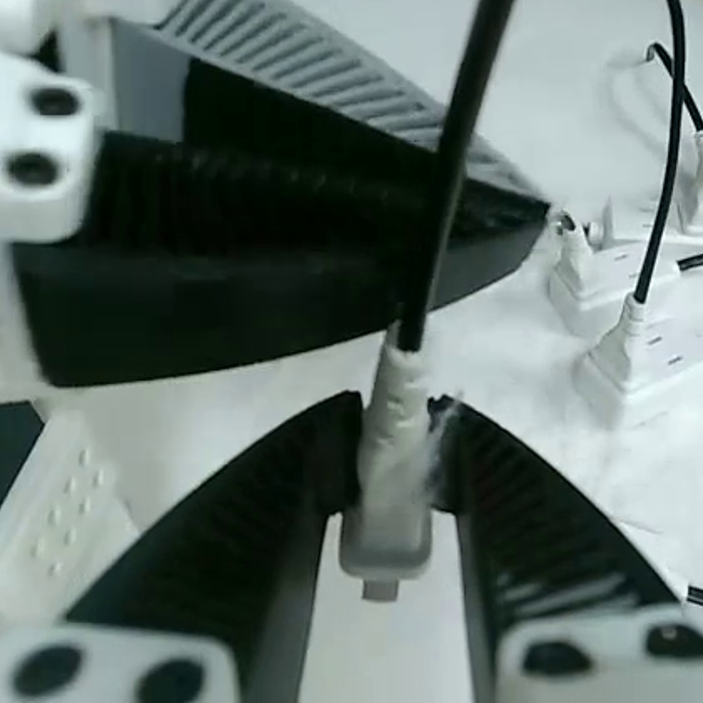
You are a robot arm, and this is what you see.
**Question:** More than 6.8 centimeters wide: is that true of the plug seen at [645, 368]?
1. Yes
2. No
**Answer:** 2

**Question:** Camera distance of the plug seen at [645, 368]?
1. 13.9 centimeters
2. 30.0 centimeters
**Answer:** 2

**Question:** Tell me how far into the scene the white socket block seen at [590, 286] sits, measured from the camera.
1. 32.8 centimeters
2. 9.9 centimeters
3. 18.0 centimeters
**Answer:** 1

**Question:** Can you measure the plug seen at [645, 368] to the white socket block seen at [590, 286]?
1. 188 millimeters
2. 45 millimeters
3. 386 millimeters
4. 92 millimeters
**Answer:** 2

